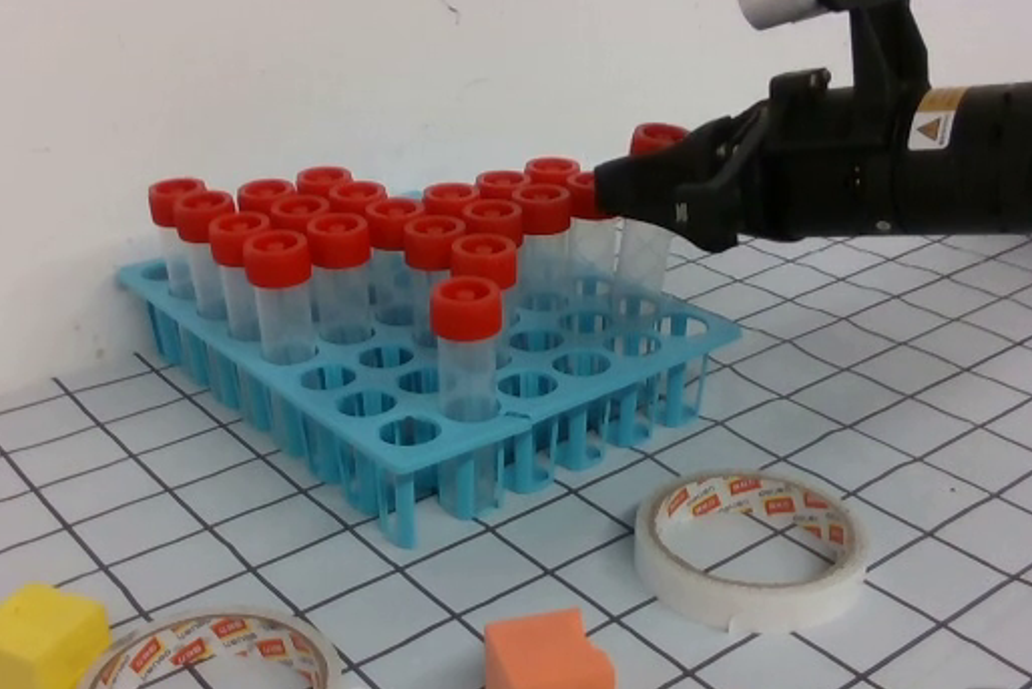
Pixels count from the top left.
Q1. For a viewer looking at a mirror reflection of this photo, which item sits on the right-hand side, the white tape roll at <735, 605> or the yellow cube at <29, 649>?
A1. The yellow cube.

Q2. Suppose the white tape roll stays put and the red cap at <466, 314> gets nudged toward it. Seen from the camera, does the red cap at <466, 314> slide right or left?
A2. Right.

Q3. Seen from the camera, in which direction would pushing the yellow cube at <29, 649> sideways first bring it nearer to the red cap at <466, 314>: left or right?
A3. Right.

